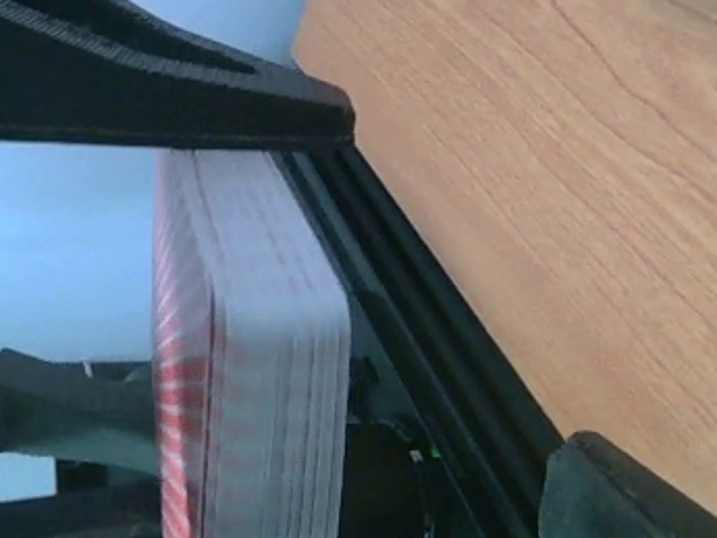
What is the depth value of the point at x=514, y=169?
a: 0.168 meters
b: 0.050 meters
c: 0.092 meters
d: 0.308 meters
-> d
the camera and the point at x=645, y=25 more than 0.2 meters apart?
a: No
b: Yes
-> b
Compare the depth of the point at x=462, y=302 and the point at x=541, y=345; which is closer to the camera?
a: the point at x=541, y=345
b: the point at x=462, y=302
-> a
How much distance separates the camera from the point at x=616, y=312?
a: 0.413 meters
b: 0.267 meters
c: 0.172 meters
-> b
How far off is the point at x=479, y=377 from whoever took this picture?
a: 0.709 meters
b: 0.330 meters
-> b
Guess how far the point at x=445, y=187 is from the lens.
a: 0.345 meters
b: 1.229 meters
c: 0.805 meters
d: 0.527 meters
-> a
